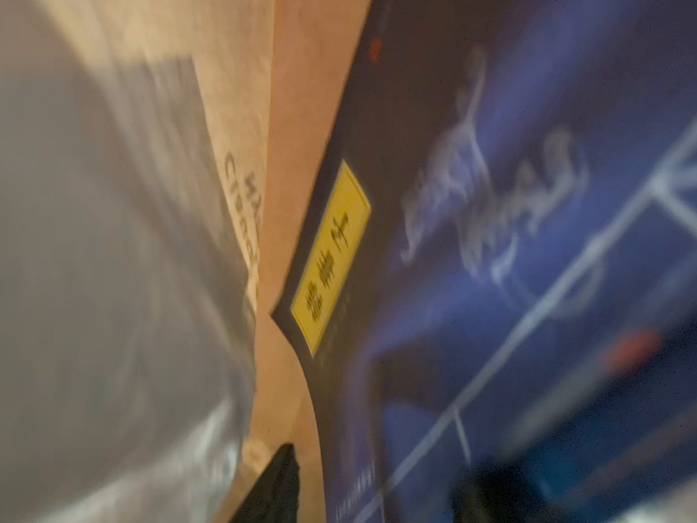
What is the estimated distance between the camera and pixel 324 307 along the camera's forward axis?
161mm

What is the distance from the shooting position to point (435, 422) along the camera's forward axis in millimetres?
98

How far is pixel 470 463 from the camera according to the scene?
88 mm

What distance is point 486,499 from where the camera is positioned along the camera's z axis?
71 millimetres

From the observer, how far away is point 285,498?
0.081 m

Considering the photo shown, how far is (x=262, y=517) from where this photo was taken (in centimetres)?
7.0

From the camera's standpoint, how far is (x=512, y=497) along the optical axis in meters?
0.083

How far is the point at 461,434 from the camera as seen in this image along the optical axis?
0.091 m

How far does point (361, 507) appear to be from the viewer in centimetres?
12.8
